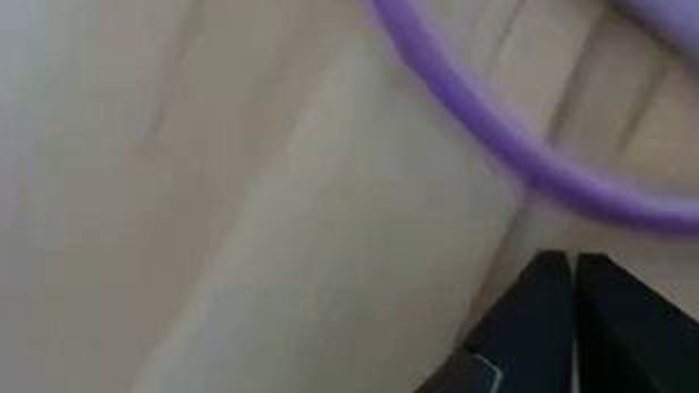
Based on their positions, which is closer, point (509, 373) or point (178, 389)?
point (509, 373)

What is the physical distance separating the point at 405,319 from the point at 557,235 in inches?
0.90

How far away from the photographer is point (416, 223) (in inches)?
3.78

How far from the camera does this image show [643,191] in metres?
0.091

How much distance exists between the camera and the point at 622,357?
7.2cm

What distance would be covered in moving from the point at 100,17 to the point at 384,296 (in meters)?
0.048

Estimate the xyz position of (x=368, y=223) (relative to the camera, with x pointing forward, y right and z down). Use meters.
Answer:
(0.096, 0.003, 0.003)

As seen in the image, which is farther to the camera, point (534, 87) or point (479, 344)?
point (534, 87)

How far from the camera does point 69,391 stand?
98 mm

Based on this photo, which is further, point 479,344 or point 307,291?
point 307,291

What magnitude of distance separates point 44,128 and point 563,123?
64 millimetres

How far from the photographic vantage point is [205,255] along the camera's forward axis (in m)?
0.097

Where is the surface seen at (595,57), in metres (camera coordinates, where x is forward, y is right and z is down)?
(0.095, 0.033, -0.019)

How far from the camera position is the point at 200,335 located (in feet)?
0.318

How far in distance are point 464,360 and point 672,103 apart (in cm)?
5.0

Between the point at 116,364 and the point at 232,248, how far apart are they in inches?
0.76

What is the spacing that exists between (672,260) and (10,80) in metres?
0.087

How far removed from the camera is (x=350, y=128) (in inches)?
3.76

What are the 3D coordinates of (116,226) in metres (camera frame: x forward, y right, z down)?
(0.097, -0.027, 0.003)

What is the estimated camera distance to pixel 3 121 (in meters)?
0.096

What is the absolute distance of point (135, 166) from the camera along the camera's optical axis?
0.096 metres
